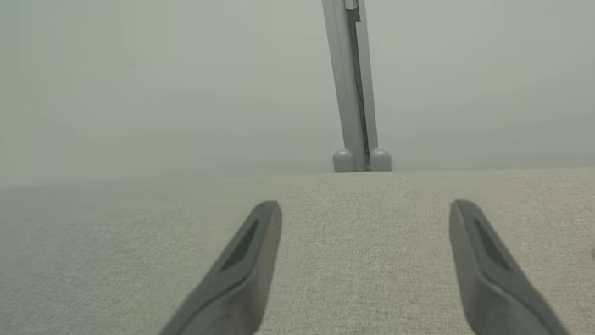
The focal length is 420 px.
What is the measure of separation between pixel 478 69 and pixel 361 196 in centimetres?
38.7

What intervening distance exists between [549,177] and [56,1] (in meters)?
0.86

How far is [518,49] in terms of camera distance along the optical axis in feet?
2.04

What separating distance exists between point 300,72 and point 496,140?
0.37 m

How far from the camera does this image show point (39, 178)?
106.9 cm

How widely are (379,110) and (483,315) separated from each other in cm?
68.9

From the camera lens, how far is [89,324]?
0.31 m

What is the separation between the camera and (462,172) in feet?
1.40

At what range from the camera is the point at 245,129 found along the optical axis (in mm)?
843

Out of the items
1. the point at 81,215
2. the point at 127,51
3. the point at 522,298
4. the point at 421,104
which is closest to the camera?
the point at 522,298

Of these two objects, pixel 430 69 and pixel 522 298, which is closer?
pixel 522 298

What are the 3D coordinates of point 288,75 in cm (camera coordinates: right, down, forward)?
(-1.7, -16.5, 76.2)

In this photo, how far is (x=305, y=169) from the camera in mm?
849

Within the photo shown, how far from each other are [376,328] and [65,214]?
38.3cm

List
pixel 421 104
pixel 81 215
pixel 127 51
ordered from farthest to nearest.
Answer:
pixel 127 51 > pixel 421 104 > pixel 81 215

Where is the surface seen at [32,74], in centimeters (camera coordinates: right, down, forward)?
(-53.2, -18.8, 91.6)

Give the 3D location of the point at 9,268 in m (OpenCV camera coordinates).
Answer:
(-0.255, 0.090, 0.403)

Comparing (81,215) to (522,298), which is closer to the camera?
(522,298)

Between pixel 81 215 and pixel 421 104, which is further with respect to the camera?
pixel 421 104

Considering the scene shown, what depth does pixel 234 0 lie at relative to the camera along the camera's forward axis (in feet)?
2.37

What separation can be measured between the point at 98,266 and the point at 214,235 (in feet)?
0.32

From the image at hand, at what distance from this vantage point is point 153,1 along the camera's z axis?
2.506ft

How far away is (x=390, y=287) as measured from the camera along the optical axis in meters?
0.28
